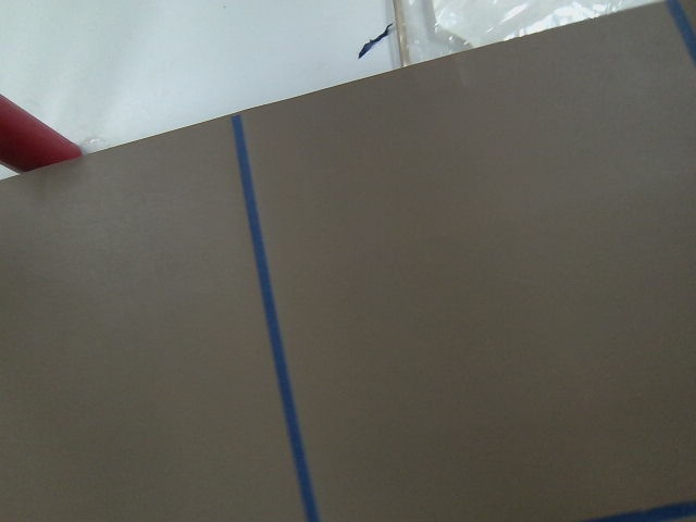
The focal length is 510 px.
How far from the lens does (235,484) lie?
38.3 cm

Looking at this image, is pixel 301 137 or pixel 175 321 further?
pixel 301 137

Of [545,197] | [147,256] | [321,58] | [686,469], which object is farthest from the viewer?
[321,58]

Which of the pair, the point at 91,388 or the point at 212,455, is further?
the point at 91,388

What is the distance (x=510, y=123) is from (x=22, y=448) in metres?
0.488

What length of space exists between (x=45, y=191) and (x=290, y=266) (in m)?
0.253

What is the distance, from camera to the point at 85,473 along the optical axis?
1.316ft

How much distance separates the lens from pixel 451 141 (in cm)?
43.4

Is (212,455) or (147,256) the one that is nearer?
(212,455)

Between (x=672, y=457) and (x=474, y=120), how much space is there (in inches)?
11.63

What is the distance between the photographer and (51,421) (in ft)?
1.366

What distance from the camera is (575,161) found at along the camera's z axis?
1.343 feet

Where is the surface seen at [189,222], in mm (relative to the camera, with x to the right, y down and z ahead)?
(-140, -37, 448)

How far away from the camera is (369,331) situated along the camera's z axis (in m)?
0.402

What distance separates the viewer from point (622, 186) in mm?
397

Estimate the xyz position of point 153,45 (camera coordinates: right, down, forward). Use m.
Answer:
(-0.234, -0.264, 0.608)

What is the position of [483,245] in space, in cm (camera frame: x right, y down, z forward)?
(10.8, -1.5, 40.7)

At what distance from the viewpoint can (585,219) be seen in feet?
1.300

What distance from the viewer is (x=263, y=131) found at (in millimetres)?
461

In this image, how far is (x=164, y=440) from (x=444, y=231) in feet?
0.916

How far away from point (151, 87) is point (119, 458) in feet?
1.345

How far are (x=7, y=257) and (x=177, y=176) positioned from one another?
0.174 m

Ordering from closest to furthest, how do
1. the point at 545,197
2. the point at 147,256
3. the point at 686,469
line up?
the point at 686,469 → the point at 545,197 → the point at 147,256
